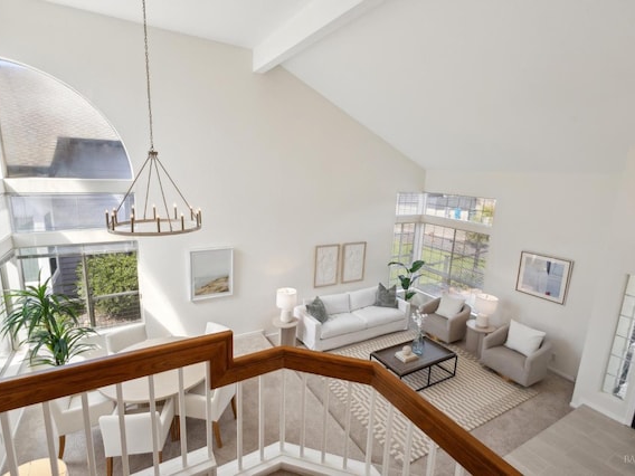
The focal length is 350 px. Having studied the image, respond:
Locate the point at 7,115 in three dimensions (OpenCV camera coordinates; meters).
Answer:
(-3.72, -1.47, 4.08)

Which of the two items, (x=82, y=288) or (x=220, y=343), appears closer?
(x=220, y=343)

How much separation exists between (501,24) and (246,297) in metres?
5.03

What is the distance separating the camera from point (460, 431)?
1392 mm

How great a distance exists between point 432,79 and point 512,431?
4.52m

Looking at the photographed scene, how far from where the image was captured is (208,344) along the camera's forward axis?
1609 mm

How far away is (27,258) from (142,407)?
2422 mm

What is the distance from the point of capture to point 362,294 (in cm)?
698

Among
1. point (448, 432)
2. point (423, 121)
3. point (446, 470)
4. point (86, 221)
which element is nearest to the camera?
point (448, 432)

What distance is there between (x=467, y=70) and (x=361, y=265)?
13.5 ft

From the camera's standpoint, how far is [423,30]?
3.75 metres

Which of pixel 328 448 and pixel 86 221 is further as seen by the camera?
pixel 86 221

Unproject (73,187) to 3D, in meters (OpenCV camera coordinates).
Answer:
(-3.19, -0.66, 4.49)

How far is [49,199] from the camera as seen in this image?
442 cm

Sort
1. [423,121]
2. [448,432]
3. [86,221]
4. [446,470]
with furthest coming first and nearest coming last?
1. [423,121]
2. [86,221]
3. [446,470]
4. [448,432]

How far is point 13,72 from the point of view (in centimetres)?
401

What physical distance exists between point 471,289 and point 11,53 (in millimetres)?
7944

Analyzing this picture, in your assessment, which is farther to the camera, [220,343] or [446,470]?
[446,470]

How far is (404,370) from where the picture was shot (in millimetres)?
5016

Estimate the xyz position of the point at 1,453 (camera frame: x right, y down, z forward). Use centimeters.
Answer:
(-314, 214, 338)

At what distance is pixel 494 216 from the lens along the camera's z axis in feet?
21.3

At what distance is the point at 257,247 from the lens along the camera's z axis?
600 cm

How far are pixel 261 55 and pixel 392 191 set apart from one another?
12.1 ft
